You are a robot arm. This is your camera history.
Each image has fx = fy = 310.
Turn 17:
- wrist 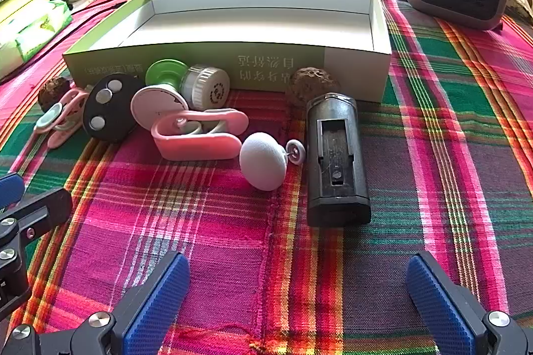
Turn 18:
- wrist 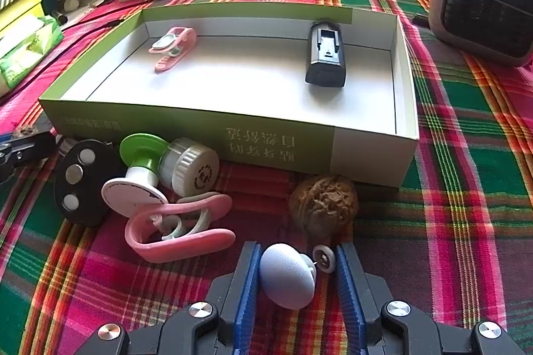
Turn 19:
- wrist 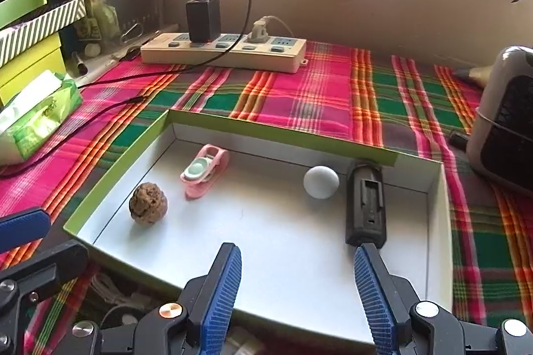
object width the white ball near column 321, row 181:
2.6cm
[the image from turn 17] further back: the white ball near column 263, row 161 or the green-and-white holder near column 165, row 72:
the green-and-white holder
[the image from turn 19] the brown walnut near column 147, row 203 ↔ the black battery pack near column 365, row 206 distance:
14.7cm
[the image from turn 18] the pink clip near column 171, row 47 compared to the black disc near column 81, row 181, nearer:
the black disc
